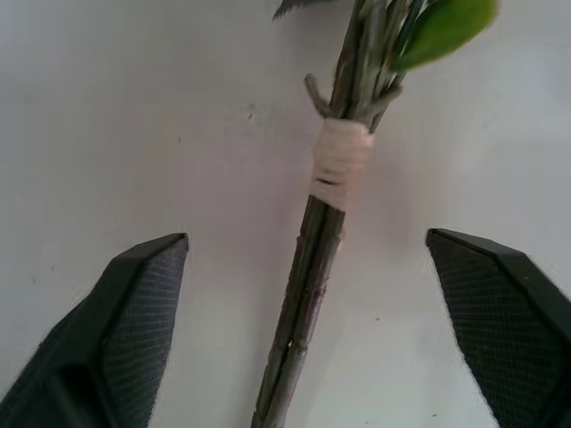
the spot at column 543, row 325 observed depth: 0.063 metres.
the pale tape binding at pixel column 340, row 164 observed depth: 0.100 metres.
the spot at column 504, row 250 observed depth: 0.079 metres.
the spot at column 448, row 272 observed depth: 0.094 metres.
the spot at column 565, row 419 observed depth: 0.061 metres.
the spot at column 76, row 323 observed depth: 0.062 metres.
